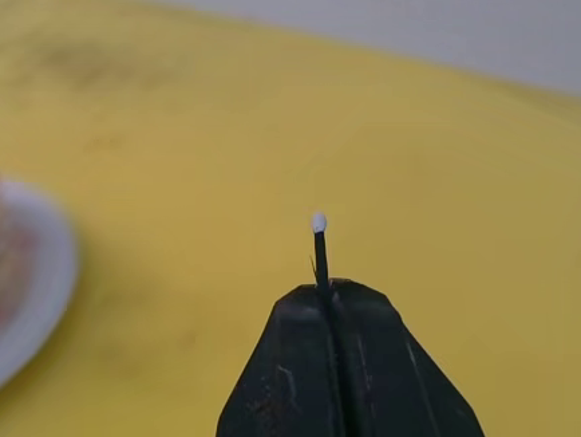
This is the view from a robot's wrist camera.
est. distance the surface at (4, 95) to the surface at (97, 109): 6 cm.
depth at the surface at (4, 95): 30 cm.
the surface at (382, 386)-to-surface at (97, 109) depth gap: 23 cm.
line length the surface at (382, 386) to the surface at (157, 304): 15 cm.
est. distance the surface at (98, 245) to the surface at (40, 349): 5 cm.
